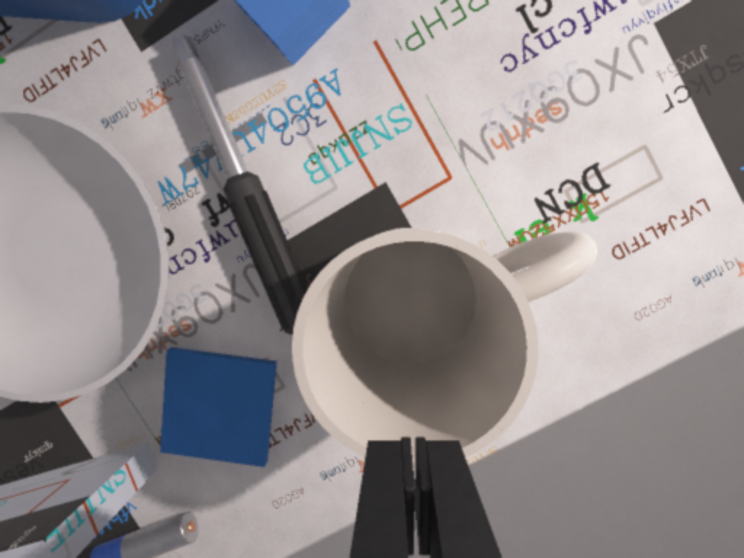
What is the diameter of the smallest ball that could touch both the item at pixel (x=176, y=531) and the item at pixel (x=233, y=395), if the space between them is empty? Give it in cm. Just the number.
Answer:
2.9
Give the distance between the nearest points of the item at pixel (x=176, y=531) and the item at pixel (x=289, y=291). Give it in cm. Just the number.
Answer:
10.4
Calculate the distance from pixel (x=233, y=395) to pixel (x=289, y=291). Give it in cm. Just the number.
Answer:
6.0
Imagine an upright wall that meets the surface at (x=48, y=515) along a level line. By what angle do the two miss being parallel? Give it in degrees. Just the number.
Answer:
0
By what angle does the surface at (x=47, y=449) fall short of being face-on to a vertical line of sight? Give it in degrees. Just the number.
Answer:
0
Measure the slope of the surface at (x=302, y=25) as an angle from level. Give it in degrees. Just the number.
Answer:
90
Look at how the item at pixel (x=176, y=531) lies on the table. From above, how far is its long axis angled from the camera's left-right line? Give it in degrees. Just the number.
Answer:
23
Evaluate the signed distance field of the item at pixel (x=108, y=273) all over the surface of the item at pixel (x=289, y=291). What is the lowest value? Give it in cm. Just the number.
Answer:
2.7
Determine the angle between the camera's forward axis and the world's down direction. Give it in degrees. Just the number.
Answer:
9
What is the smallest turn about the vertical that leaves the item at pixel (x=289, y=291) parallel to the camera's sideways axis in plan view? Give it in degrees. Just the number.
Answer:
68
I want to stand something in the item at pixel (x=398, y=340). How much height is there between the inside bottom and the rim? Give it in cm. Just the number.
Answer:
8.2
